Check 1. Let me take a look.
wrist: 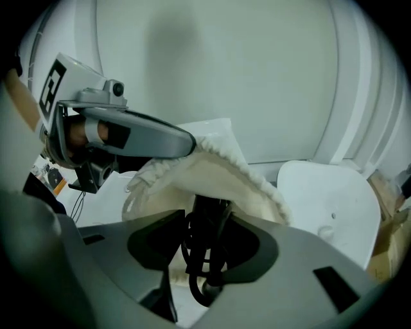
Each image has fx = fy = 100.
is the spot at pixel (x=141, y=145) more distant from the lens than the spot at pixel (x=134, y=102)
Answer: No
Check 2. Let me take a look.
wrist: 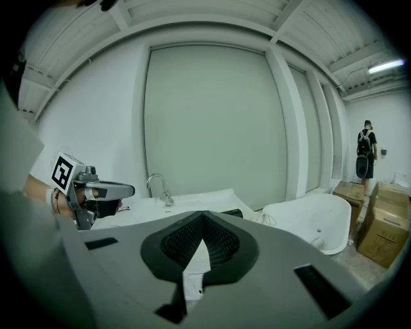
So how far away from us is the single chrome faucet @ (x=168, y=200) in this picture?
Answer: 63 cm
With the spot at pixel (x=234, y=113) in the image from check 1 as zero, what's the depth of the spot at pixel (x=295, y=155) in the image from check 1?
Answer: 14 cm
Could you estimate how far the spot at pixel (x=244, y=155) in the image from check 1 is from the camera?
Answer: 65 cm
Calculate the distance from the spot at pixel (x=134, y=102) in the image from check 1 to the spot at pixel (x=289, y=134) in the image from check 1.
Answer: 99 cm
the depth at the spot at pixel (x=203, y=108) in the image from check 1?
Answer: 47 cm
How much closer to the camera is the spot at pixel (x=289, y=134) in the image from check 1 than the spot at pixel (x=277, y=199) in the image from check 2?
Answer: 50 cm
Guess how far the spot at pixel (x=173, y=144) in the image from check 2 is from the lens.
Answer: 83 cm
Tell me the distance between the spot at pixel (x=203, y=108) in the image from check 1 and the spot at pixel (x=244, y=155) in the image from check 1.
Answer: 41 cm
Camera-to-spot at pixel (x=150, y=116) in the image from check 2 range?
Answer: 78 cm
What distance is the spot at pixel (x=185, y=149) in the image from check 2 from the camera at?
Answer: 84 cm
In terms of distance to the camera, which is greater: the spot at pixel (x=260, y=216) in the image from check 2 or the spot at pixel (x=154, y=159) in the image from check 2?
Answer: The spot at pixel (x=154, y=159) in the image from check 2
